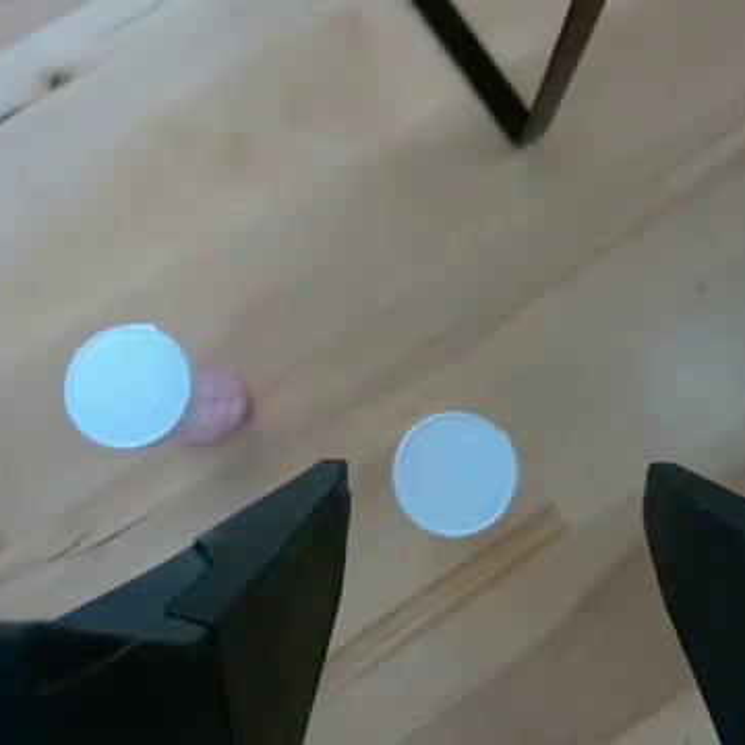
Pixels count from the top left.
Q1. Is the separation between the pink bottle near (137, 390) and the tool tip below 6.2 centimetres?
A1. no

